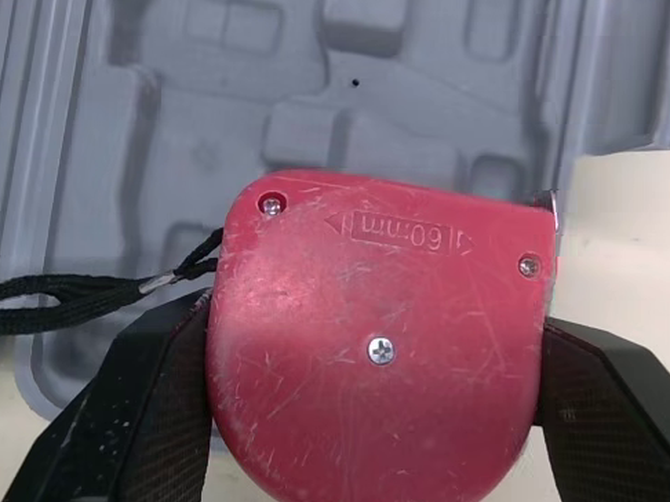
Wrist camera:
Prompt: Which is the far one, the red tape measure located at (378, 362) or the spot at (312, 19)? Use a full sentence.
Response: In terms of distance to the camera, between the red tape measure located at (378, 362) and the spot at (312, 19) the larger belongs to the spot at (312, 19).

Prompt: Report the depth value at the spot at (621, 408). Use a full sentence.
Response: The depth of the spot at (621, 408) is 6.9 cm.

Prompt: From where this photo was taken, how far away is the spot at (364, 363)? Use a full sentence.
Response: The distance from the camera to the spot at (364, 363) is 8.5 cm.

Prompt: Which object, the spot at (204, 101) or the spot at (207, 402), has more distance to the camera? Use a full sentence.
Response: For the spot at (204, 101) versus the spot at (207, 402), the deeper object is the spot at (204, 101).

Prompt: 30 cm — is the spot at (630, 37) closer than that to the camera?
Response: yes

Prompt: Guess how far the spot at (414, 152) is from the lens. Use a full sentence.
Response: From the lens, the spot at (414, 152) is about 13.3 cm away.

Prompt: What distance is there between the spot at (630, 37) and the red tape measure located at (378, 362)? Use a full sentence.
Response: The distance separating the spot at (630, 37) and the red tape measure located at (378, 362) is roughly 9.9 cm.

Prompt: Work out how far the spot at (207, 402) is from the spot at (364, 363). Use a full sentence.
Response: The Euclidean distance from the spot at (207, 402) to the spot at (364, 363) measures 2.8 cm.

